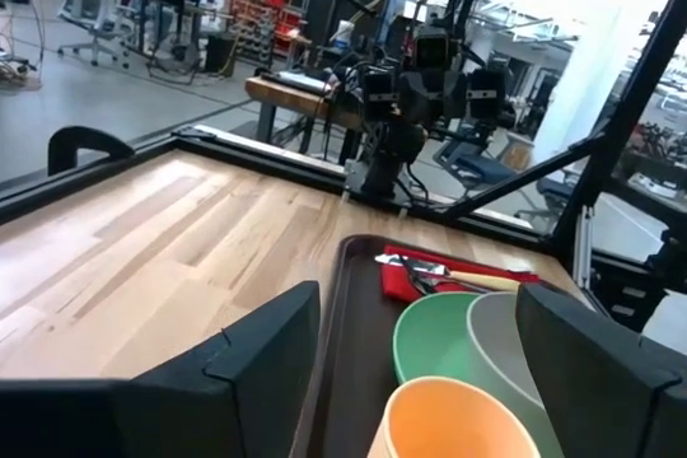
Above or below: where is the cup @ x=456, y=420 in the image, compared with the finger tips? below
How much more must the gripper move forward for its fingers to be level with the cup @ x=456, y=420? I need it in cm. approximately 9.8 centimetres
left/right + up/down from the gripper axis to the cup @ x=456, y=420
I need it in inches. right by 1.2 inches / down by 5.3 inches
